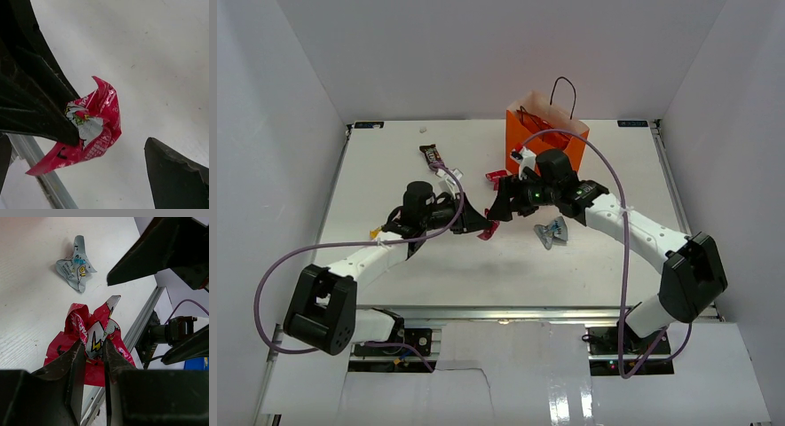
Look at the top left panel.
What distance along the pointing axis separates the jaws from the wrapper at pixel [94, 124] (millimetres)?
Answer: 22mm
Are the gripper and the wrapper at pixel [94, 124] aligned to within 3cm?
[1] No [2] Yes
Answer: 2
